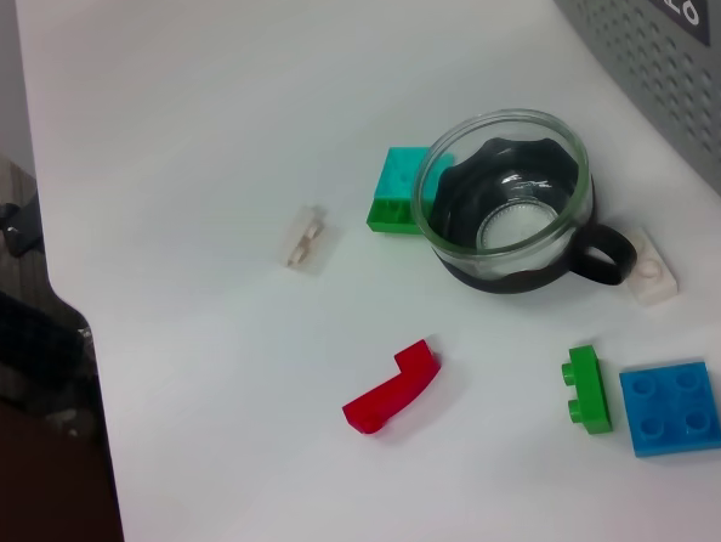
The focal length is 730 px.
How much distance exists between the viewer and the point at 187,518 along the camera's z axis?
353mm

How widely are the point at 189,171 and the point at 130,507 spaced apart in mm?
209

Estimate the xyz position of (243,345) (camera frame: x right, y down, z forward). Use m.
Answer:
(-0.062, 0.040, 0.389)

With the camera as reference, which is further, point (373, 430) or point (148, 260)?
point (148, 260)

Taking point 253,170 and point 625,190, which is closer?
point 625,190

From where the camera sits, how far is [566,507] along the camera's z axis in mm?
287

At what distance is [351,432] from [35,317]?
1260mm

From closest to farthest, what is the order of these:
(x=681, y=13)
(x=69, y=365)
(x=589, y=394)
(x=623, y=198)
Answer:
(x=681, y=13), (x=589, y=394), (x=623, y=198), (x=69, y=365)

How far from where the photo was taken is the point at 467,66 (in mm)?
418

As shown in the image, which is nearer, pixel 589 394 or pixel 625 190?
pixel 589 394

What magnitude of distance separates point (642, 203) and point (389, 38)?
0.200 metres

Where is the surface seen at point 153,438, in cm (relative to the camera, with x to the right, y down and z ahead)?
(-10.7, 8.7, 38.4)

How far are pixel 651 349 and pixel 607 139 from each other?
0.111m

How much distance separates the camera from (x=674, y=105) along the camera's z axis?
29.8 centimetres

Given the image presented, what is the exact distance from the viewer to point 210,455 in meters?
0.365

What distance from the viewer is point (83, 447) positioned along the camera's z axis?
1.368 meters

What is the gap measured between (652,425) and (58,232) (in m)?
0.393

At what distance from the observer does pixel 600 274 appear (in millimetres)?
317

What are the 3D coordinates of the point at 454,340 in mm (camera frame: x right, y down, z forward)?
(44, 32, 340)

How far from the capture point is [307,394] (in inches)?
14.13

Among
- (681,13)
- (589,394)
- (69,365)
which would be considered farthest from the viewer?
(69,365)

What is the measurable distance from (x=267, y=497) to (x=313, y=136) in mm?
212

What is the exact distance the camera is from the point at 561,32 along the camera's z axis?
1.318 feet
